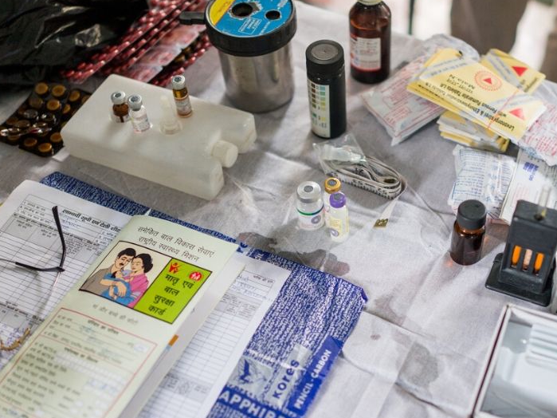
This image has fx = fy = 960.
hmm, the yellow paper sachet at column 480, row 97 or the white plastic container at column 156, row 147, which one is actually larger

The white plastic container

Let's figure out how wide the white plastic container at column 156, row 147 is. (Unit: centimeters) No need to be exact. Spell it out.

Nine centimetres

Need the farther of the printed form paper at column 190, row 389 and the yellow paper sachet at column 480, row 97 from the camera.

The yellow paper sachet

